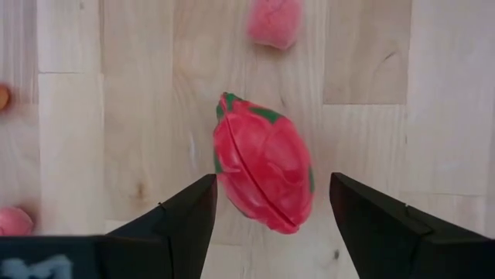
Before approaching the red fruit at column 263, row 170, the arm must first move 4 millimeters left and 4 millimeters up.
From the viewpoint of this photo, the red fruit at column 263, row 170 is 111 millimeters away.
